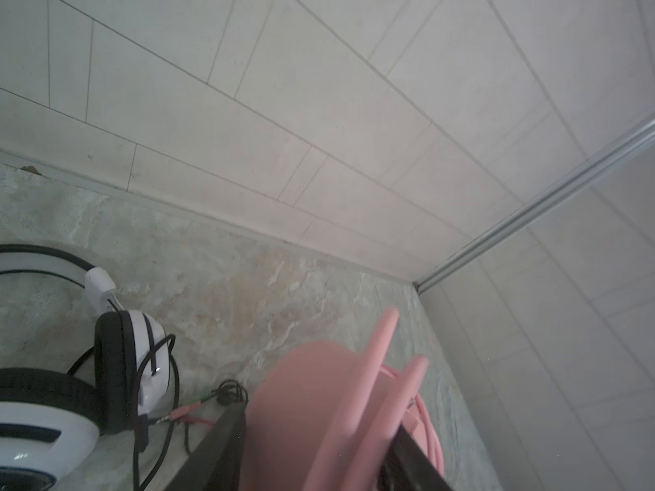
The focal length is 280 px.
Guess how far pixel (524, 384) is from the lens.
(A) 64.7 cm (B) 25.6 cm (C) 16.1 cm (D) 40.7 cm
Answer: (A)
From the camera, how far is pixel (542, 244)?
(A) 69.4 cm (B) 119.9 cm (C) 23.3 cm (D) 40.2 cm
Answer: (A)
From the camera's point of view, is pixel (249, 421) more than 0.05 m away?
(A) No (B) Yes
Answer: (B)
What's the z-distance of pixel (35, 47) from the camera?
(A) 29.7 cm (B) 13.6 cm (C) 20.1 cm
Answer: (A)
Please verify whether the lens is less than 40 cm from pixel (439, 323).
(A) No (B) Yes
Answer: (A)
